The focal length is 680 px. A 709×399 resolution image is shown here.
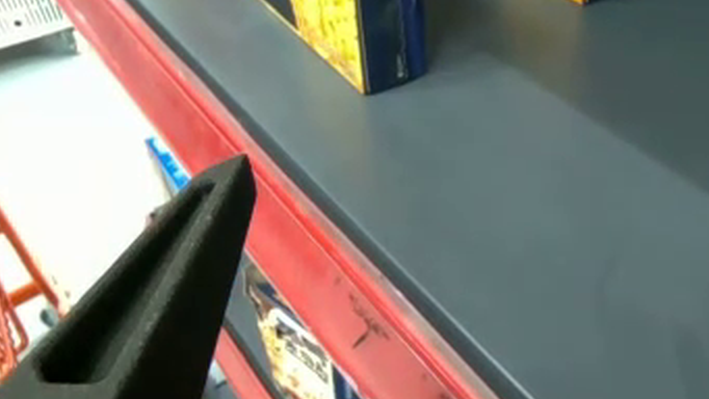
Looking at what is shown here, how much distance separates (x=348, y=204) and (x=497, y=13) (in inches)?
7.03

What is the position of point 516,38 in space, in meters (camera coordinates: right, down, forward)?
(0.092, -0.091, 0.374)

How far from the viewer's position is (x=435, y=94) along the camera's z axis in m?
0.342

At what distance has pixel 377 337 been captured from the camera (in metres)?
0.269

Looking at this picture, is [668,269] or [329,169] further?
[329,169]

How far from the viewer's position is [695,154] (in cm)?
28.8

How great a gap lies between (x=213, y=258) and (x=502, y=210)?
19.0cm

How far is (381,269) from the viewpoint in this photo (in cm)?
27.3

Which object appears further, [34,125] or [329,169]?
[34,125]

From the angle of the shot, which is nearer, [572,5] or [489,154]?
[489,154]

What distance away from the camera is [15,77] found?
1.970 m

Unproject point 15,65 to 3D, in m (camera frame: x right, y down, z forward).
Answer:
(-0.896, -0.363, 2.010)

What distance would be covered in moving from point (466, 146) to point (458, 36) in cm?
9.9

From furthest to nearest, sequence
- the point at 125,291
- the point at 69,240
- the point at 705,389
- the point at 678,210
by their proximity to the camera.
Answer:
1. the point at 69,240
2. the point at 678,210
3. the point at 705,389
4. the point at 125,291

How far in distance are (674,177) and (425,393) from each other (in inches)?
5.59

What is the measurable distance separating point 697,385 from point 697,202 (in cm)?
8.9

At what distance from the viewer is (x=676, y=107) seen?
12.40 inches

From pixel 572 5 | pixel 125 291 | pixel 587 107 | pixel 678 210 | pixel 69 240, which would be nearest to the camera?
pixel 125 291

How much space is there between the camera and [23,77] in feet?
6.437

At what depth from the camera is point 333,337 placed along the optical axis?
30.2cm

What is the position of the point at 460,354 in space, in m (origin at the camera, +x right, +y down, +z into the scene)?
(0.038, 0.055, 0.240)

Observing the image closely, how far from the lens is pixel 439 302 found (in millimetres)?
249
